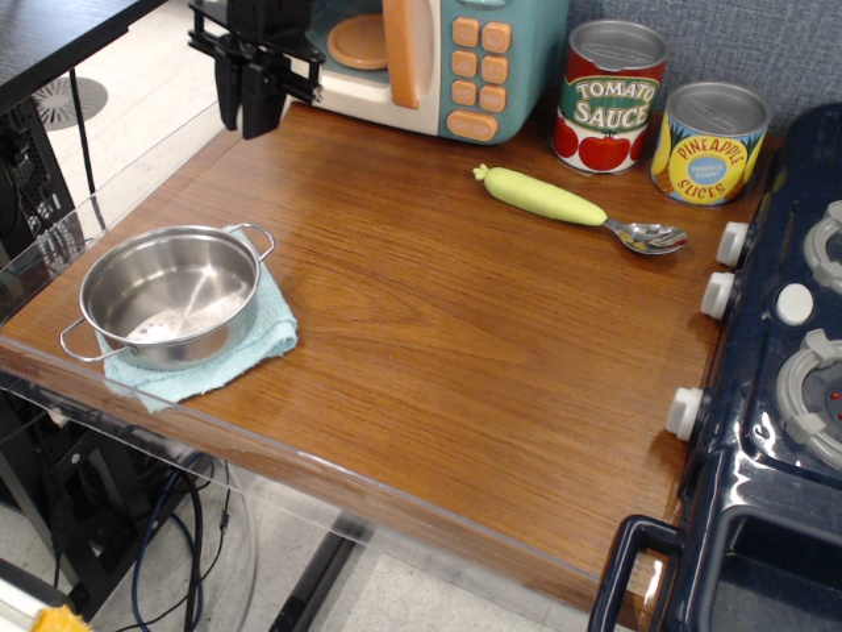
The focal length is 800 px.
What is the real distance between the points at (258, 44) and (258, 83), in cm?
2.2
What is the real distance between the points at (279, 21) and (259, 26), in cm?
1.5
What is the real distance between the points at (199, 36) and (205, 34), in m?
0.005
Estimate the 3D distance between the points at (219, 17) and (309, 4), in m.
0.06
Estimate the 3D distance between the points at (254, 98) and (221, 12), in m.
0.06
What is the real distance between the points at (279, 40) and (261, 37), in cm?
1.1
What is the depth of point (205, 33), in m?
0.50
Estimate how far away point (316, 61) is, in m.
0.46
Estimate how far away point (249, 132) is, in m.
0.50
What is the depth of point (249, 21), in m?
0.46
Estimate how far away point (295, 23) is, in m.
0.48
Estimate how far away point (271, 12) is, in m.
0.46
